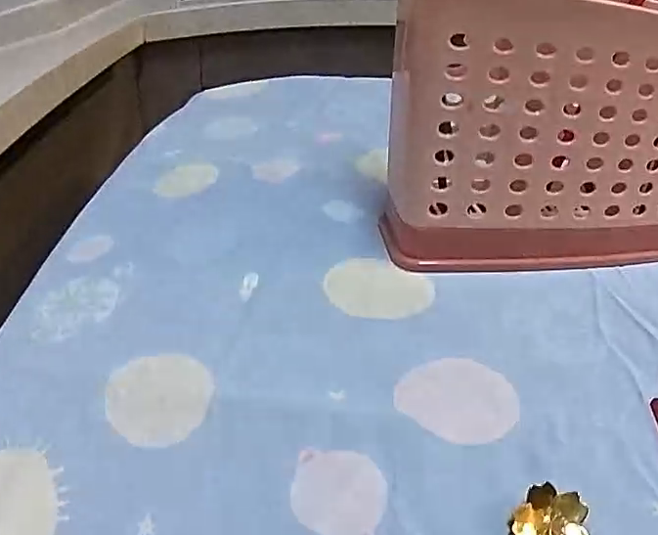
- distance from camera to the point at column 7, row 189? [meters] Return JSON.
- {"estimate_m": 0.501}
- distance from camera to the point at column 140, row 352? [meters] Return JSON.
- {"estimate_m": 0.264}
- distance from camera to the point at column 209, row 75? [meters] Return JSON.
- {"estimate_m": 0.818}
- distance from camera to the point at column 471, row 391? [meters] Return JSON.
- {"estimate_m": 0.231}
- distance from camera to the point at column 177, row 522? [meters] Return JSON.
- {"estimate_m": 0.191}
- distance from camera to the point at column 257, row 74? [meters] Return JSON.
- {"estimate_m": 0.817}
